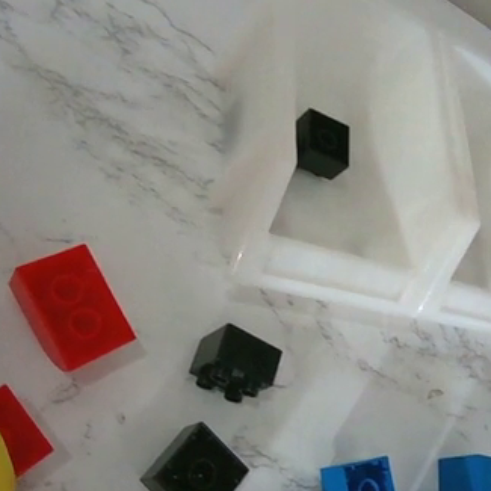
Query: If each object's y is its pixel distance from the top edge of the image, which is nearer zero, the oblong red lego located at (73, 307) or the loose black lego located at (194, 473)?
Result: the oblong red lego
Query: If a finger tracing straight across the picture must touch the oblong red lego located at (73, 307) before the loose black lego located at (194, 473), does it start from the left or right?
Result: left
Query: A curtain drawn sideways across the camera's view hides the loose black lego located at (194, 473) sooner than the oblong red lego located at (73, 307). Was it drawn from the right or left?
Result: right
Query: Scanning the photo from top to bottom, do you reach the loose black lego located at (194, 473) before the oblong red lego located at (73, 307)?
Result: no
